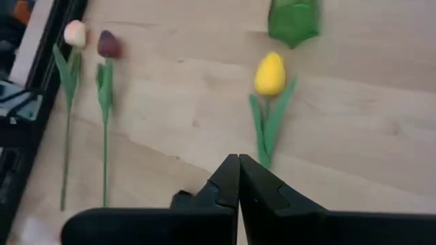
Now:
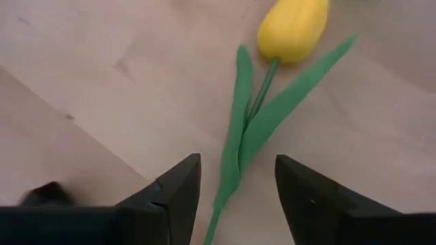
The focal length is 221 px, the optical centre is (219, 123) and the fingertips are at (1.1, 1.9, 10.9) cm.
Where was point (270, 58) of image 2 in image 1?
[264, 95]
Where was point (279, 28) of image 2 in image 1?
[261, 83]
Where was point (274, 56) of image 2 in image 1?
[266, 94]
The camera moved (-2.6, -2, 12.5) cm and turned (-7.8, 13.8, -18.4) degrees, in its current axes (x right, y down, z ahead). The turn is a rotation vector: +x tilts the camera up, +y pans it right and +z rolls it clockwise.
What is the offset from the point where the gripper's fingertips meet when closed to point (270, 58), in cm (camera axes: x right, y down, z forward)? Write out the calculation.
Same point in image 1: (264, 95)
Lens distortion: small
Corrected for the turn = (264, 95) rotated by (7.8, -13.8, 18.4) degrees = (223, 72)
Disparity in x = 223 - 270 = -47 px
Pixels from centre = 223 - 219 = 4 px
Depth = (focal length · move right - pixels from centre · move ahead) / disparity = (221 · (-2.6) - 4 · 12.5) / (-47) = (-574.6 - 50) / (-47) = -624.6 / (-47) = 13.3 cm
Right of the camera = (x - centre x) · depth / focal length = (270 - 219) · 13.3 / 221 = 3.1 cm
Down from the camera = (y - centre y) · depth / focal length = (58 - 123) · 13.3 / 221 = -3.9 cm
From the fingertips = (right, down, depth) - fingertips = (3.1, -3.9, 13.3) - (1.1, 1.9, 10.9) = (2.0, -5.8, 2.4) cm
Is that point where the fingertips would close? no
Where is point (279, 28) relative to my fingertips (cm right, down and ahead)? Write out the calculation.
Same point in image 1: (261, 83)
Lens distortion: small
Corrected for the turn = (261, 83) rotated by (7.8, -13.8, 18.4) degrees = (224, 60)
Disparity in x = 224 - 279 = -55 px
Pixels from centre = 224 - 219 = 5 px
Depth = (focal length · move right - pixels from centre · move ahead) / disparity = (221 · (-2.6) - 5 · 12.5) / (-55) = (-574.6 - 62.5) / (-55) = -637.1 / (-55) = 11.6 cm
Right of the camera = (x - centre x) · depth / focal length = (279 - 219) · 11.6 / 221 = 3.1 cm
Down from the camera = (y - centre y) · depth / focal length = (28 - 123) · 11.6 / 221 = -5.0 cm
From the fingertips = (right, down, depth) - fingertips = (3.1, -5.0, 11.6) - (1.1, 1.9, 10.9) = (2.0, -6.9, 0.7) cm
Is that point where the fingertips would close? no
